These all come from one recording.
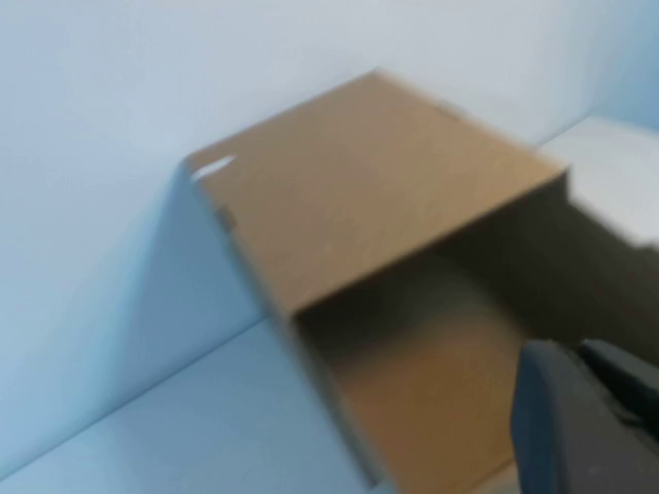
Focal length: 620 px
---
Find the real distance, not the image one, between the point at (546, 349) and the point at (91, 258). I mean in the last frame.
~410 millimetres
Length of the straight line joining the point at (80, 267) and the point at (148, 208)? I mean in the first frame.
~65 millimetres
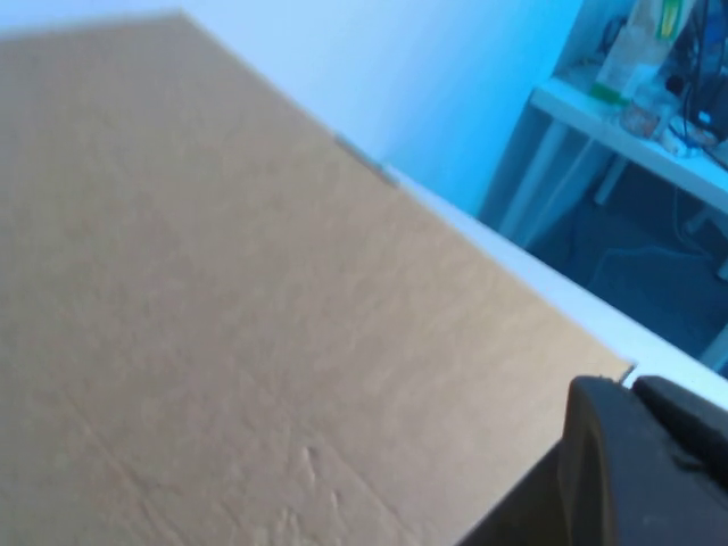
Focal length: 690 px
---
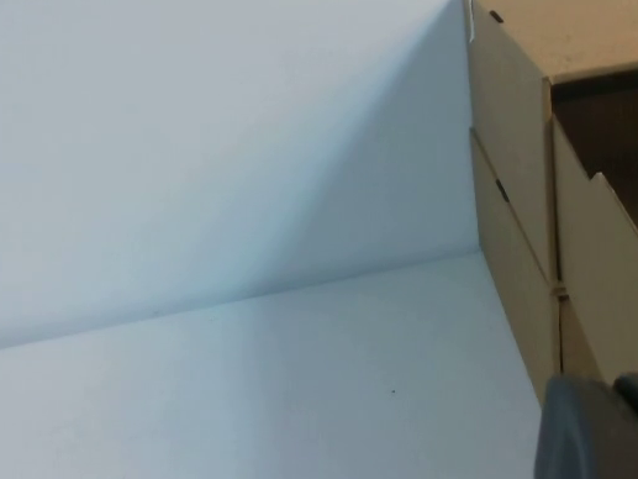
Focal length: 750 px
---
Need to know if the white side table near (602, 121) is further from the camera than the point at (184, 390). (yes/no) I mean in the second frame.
Yes
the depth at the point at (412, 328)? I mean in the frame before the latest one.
~328 millimetres
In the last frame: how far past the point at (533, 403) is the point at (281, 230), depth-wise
~111 millimetres
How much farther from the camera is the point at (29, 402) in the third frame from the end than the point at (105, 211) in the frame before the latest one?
153 millimetres
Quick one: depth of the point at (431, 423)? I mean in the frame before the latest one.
~293 millimetres
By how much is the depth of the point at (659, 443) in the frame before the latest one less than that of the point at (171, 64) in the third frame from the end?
319 millimetres
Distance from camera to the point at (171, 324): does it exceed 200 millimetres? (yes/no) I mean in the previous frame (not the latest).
Yes
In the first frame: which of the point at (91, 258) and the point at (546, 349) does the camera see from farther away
The point at (91, 258)
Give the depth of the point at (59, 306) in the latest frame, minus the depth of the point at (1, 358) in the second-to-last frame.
334 millimetres
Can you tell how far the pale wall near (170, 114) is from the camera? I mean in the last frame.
~532 millimetres
